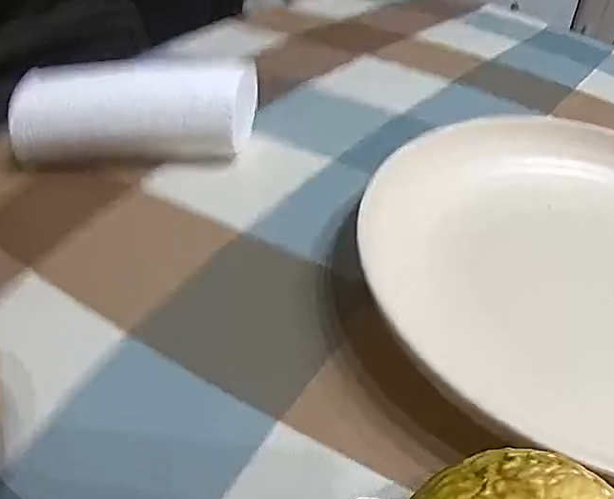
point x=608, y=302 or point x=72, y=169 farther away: Point x=72, y=169.
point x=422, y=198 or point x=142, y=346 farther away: Point x=422, y=198.
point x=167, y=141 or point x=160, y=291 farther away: Point x=167, y=141.
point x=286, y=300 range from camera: 20.7 cm.
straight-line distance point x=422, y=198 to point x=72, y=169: 18.1 cm.
